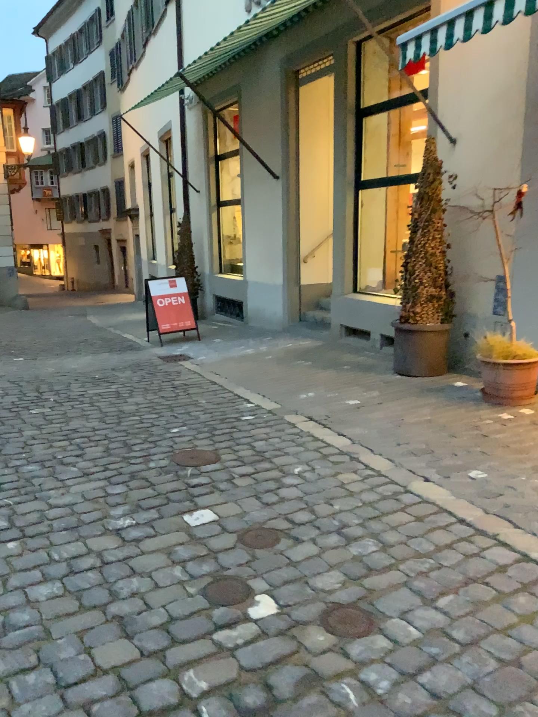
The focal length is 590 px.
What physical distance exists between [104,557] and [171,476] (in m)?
0.93

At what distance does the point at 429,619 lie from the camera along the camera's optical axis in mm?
2143

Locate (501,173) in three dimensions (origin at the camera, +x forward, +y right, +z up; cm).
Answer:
(425, 167, 126)

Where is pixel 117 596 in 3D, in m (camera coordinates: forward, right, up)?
(2.28, -0.58, -0.94)

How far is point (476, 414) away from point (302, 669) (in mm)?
2925

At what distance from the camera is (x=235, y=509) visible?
9.98 feet

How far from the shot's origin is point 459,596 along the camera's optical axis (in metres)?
2.27

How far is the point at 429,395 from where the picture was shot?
496 cm

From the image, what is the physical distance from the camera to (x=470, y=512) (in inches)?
115

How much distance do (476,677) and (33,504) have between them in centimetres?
223

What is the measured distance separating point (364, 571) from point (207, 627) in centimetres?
72

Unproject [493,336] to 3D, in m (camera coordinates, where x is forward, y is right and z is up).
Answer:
(4.66, 1.77, 0.11)

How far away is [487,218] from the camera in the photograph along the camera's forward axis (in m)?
4.49

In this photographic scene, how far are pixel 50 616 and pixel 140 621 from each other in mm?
336

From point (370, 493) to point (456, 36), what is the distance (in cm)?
279

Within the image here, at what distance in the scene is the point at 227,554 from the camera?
2598 millimetres

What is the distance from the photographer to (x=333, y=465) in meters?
3.63

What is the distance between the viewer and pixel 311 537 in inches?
108
